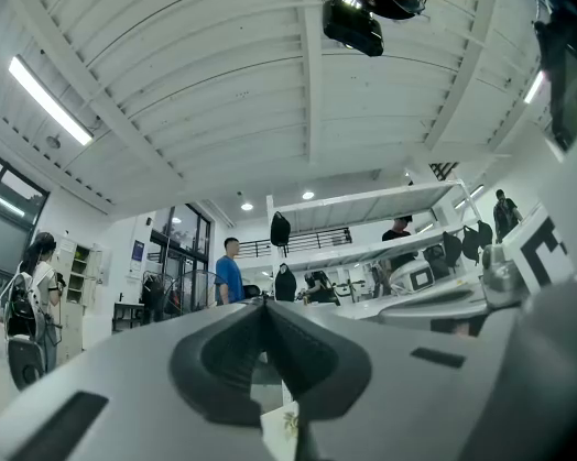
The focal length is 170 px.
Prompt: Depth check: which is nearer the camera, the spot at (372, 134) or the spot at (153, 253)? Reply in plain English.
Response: The spot at (372, 134).

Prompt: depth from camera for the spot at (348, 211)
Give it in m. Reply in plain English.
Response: The spot at (348, 211) sits about 1.56 meters away.

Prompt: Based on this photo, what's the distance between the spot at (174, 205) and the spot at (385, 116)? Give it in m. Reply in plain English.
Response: That's roughly 3.28 meters.

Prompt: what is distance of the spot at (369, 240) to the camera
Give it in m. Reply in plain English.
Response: Roughly 6.96 meters.

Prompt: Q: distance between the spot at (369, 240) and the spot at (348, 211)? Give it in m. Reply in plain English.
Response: ~6.17 meters

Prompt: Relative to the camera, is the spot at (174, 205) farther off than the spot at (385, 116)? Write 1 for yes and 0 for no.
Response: 1

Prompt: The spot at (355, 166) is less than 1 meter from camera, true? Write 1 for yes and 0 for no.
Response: 0

